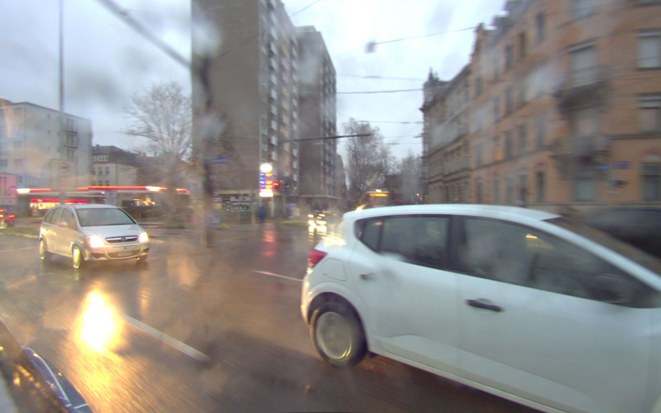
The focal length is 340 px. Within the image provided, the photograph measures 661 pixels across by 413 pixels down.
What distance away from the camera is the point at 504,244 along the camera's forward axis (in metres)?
2.38

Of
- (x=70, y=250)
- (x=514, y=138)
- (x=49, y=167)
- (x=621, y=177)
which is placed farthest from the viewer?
(x=514, y=138)

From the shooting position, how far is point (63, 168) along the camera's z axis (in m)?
17.9

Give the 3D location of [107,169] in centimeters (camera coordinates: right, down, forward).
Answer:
(-1202, -194, 1895)

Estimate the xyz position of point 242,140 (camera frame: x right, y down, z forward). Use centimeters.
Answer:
(-1410, -1080, 5862)

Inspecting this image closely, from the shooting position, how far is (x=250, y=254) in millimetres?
11991

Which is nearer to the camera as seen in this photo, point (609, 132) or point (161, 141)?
point (609, 132)

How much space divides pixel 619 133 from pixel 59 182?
97.5 ft

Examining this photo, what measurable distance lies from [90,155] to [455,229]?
69.4ft

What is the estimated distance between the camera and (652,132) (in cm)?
1825

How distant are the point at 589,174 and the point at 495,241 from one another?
885 inches

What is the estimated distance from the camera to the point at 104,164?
62.0ft

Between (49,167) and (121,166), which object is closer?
(49,167)

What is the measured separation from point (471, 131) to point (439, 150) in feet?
46.4

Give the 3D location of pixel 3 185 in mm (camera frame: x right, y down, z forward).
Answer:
(-20523, -1224, 21930)

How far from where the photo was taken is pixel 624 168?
18447 millimetres

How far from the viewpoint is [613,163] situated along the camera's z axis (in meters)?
18.6

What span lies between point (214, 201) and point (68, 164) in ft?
37.9

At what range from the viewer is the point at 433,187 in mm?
52459

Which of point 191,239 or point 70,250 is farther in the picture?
point 191,239

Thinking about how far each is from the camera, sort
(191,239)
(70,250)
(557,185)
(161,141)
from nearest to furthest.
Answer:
(70,250)
(191,239)
(557,185)
(161,141)

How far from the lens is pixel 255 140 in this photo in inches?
2290

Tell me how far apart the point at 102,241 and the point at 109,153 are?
1197 centimetres
